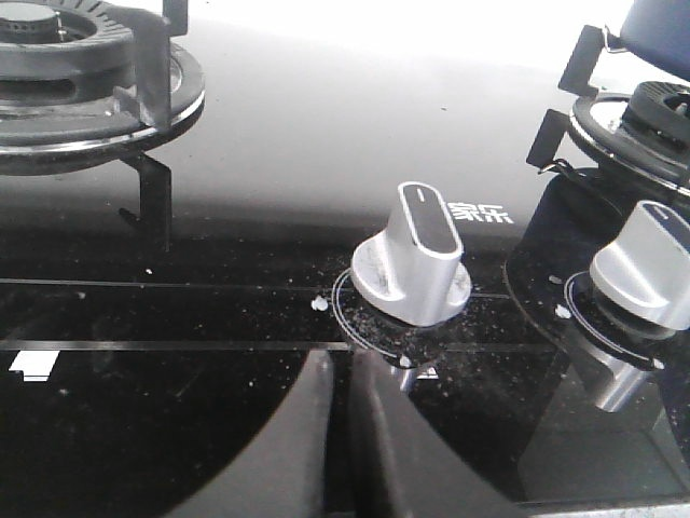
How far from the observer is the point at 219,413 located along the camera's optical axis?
0.15 m

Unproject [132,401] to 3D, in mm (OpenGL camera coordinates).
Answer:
(-58, -45, -146)

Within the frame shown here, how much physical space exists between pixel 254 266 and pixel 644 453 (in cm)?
14.1

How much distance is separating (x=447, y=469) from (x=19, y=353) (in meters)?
0.14

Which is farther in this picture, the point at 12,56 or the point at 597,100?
the point at 597,100

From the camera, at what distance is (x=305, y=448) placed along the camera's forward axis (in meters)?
0.07

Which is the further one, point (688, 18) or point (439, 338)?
point (688, 18)

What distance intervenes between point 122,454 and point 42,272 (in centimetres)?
7.8

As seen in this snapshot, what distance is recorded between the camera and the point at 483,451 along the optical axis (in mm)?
153

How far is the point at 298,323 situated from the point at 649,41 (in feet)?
1.00

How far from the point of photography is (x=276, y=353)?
168mm

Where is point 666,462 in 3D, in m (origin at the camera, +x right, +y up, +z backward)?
(0.096, -0.068, -0.161)

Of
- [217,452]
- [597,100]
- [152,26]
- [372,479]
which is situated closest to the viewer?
[372,479]

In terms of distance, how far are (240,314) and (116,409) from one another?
49 millimetres

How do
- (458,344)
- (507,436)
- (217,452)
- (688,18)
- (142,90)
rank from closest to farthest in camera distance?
(217,452) → (507,436) → (458,344) → (142,90) → (688,18)

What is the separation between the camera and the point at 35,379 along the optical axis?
5.74 inches

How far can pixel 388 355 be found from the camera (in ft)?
0.57

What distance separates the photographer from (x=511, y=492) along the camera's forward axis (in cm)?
14.4

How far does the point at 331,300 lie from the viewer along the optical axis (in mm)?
193

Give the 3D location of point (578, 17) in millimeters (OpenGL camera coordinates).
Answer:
(256, 241, -590)

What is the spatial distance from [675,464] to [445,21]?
1.663 feet

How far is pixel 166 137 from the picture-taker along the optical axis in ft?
0.89

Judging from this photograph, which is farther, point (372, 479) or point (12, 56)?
point (12, 56)
